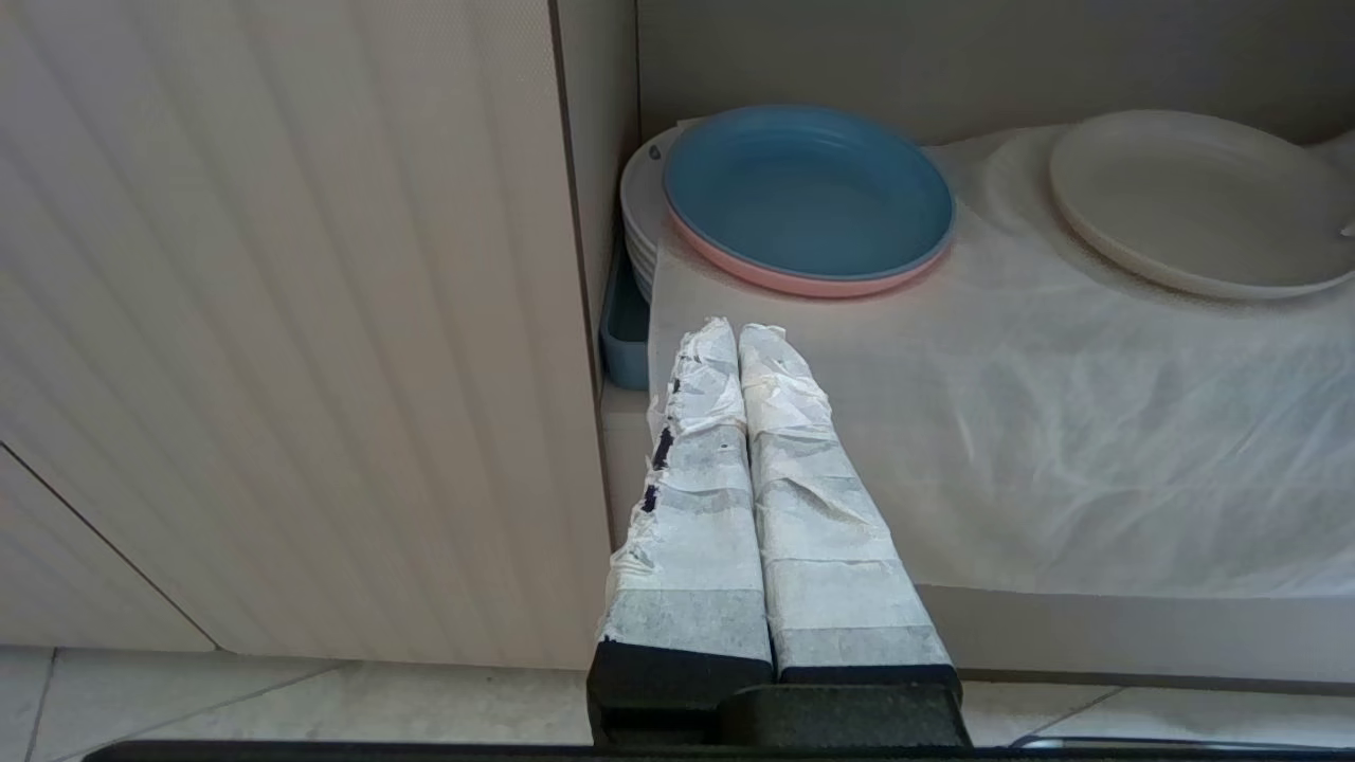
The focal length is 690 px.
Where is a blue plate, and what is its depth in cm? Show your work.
Location: (811, 194)
Edges: (669, 157), (950, 227)
Span in the image = √((950 − 669)² + (227 − 157)²) = 290 px
Actual span ≈ 18.8 cm
Depth = focal length × actual span ÷ span in the image = 690 × 18.8 ÷ 290 = 44.7 cm
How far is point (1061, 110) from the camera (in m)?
0.62
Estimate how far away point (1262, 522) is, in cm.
45.3
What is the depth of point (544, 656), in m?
0.63
